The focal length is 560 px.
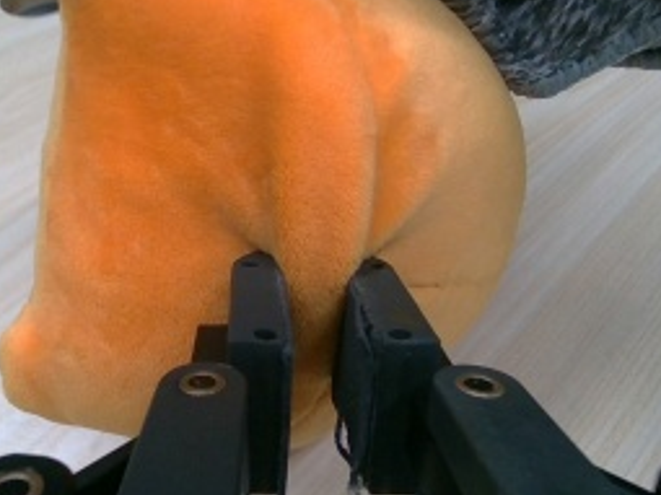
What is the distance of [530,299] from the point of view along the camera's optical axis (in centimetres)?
21.9

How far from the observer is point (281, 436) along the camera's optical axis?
0.076 metres

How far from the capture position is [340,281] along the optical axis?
9.1cm

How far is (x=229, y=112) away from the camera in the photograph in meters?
0.089

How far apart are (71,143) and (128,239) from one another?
0.019 meters

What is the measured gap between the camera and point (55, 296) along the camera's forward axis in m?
0.090

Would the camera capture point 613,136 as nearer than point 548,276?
No

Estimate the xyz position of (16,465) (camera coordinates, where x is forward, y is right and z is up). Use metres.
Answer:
(0.055, -0.033, -0.023)

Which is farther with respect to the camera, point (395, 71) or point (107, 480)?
point (395, 71)

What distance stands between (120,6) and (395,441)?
76mm

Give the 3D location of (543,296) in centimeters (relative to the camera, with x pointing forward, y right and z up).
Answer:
(22.0, 7.8, -1.9)

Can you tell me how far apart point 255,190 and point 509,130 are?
0.165ft

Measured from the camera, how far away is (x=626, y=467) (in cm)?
18.2

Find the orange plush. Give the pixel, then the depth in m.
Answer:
(255, 154), 0.091 m

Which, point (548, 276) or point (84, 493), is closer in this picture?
point (84, 493)

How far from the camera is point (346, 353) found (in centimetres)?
8.8

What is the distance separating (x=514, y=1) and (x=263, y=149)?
69mm

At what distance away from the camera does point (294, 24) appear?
0.088m
